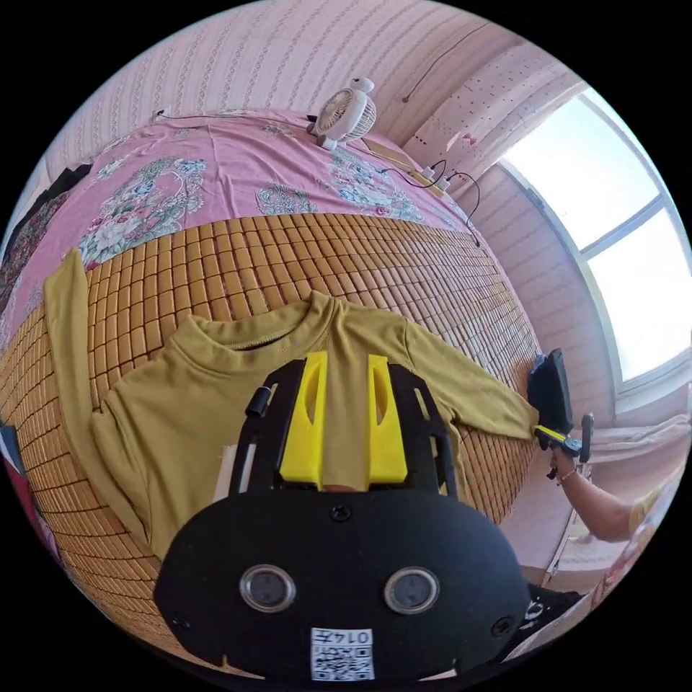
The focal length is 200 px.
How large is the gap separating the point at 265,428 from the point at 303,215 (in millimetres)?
393

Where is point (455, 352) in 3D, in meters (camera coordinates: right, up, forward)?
(0.213, 0.003, 0.368)

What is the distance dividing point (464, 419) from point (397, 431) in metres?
0.323

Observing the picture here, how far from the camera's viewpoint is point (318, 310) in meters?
0.261

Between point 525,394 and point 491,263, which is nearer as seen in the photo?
point 525,394

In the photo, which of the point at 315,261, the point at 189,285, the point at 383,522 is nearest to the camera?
the point at 383,522

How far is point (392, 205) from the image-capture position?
482 millimetres

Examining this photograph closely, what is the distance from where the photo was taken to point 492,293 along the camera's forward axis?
57.4cm

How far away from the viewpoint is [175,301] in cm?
19.9

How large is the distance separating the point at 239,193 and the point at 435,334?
0.475 metres

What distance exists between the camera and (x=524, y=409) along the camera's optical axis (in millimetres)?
450

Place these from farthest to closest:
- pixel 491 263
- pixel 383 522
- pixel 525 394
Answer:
pixel 491 263 → pixel 525 394 → pixel 383 522

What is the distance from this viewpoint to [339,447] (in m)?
0.226

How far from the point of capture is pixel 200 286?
218 millimetres

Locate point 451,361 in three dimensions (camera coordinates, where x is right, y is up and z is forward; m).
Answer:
(0.198, -0.015, 0.359)

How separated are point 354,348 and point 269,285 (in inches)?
5.77

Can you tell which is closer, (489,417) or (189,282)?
(189,282)

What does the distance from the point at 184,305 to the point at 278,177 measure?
0.373m

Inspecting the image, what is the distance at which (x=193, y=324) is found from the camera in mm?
185

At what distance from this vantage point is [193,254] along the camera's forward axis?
0.735 ft

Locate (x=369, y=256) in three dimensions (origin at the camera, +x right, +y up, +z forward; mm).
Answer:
(41, 185, 362)

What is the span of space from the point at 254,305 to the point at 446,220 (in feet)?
2.543

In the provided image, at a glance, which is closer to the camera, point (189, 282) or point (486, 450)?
point (189, 282)
